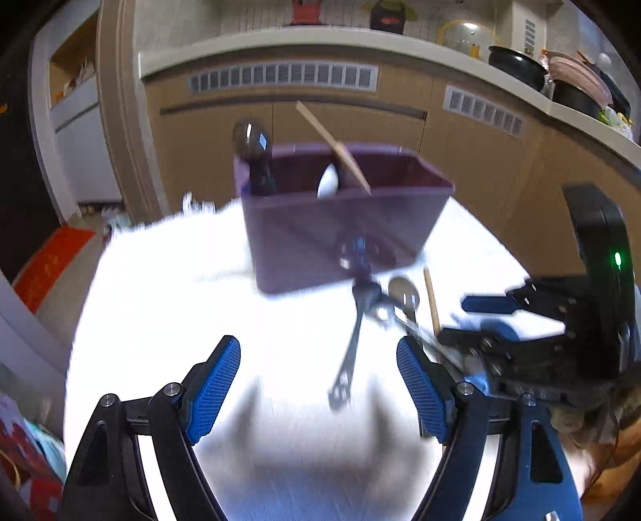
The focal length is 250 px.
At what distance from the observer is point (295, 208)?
6.15 inches

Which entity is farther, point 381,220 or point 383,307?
point 383,307

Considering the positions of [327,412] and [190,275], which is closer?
[327,412]

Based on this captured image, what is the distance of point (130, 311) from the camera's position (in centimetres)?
20.1

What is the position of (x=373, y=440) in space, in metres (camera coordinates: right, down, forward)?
(0.039, 0.120, 0.144)

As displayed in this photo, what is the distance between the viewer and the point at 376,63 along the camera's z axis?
1.550 ft

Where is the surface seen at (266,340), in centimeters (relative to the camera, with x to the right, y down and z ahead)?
(-4.4, 5.6, 19.9)

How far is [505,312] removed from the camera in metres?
0.166

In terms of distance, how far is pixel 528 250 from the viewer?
2.052 ft

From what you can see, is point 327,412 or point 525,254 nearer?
point 327,412

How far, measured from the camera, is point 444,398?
0.067 m

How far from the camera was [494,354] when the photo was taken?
12.4cm

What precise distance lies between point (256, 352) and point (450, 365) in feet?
0.551

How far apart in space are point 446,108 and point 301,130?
1.443ft

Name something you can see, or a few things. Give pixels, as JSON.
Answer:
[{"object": "red floor mat", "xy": [52, 261]}, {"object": "pale countertop", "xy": [320, 40]}]

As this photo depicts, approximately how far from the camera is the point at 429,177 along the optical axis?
0.224 meters

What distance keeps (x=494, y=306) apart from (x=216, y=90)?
0.867 m

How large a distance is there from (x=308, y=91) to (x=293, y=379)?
2.336 ft
